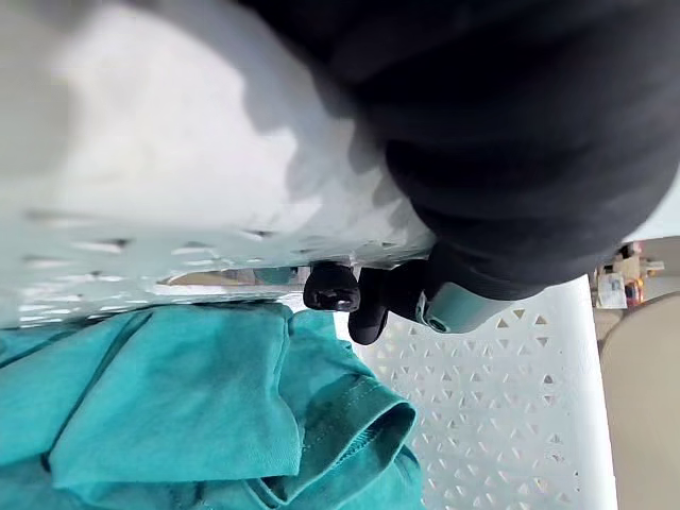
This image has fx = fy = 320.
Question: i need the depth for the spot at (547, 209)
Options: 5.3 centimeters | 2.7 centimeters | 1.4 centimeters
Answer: 5.3 centimeters

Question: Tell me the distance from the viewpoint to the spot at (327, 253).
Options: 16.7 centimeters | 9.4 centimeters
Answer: 9.4 centimeters

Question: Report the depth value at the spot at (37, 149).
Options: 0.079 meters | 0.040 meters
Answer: 0.040 meters

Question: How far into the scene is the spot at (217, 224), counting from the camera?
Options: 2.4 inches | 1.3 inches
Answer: 2.4 inches

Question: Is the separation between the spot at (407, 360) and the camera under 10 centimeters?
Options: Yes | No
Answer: No

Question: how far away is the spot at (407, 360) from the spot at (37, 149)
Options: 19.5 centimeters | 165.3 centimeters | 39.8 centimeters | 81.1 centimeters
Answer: 19.5 centimeters

